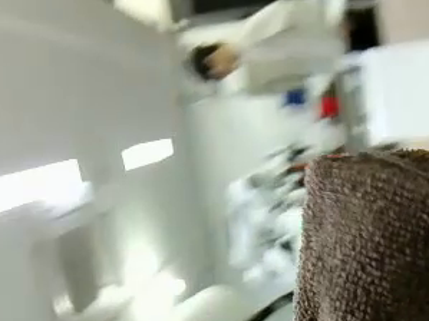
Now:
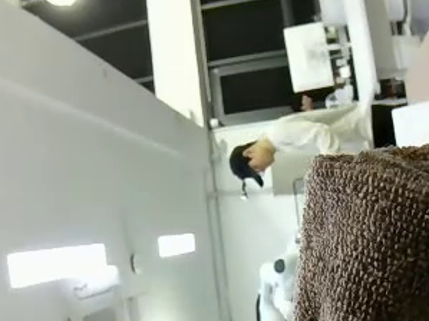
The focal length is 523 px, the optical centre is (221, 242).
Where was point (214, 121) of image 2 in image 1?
[179, 23]
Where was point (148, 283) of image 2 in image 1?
[123, 195]
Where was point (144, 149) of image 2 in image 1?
[108, 60]
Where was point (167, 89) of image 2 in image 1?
out of view
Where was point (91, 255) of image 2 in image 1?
[61, 173]
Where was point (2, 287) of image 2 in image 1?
out of view
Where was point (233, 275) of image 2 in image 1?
[207, 181]
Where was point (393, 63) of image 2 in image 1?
out of view
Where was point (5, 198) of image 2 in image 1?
out of view
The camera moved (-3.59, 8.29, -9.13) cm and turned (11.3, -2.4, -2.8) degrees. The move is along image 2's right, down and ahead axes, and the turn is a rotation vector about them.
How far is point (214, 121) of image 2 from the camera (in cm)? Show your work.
Same point in image 1: (179, 23)
Lens distortion: too large to triangulate
Depth ≈ 601.8 cm
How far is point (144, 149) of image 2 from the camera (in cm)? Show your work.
Same point in image 1: (108, 60)
Lens distortion: too large to triangulate
Depth ≈ 431.4 cm
